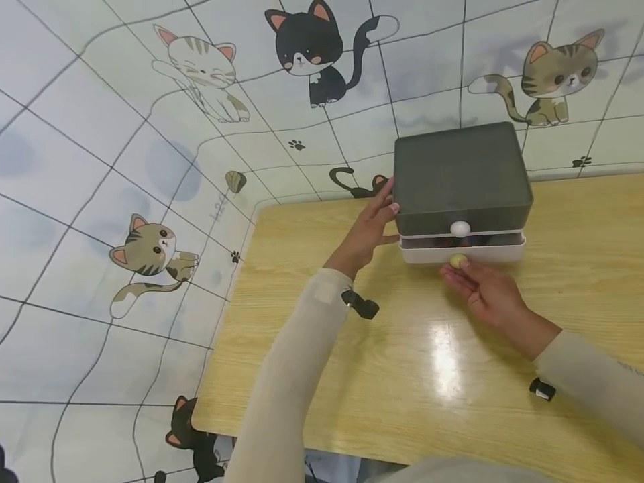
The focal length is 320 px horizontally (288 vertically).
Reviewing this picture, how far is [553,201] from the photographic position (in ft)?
2.109

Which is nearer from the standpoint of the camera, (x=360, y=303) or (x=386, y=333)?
(x=360, y=303)

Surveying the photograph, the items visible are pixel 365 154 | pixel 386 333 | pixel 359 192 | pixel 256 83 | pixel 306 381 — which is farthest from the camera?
pixel 359 192

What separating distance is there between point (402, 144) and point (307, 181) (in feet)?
0.936

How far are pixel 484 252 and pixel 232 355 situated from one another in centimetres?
54.6

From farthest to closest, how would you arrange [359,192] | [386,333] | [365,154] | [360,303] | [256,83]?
[359,192] → [365,154] → [386,333] → [256,83] → [360,303]

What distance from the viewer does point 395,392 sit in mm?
532

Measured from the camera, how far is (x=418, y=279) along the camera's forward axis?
0.637 meters

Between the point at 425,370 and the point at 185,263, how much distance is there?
0.499m

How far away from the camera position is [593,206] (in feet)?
1.982

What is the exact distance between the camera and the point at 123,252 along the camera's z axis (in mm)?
528

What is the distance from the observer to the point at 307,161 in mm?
708

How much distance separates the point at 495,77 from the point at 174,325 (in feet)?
2.450

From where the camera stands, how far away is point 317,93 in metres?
0.556

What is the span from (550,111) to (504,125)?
0.382 ft

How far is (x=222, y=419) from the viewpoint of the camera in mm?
626

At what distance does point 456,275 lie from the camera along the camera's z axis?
20.49 inches

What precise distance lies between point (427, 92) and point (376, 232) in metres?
0.296

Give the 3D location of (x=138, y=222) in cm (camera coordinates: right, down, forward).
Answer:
(-30.2, -3.5, 55.0)

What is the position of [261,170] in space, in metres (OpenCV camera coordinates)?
(-0.142, -0.188, 0.771)

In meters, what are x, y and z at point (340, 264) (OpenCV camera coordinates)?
(0.029, 0.040, 0.490)

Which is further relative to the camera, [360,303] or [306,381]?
[360,303]

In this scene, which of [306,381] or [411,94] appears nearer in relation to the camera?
[306,381]
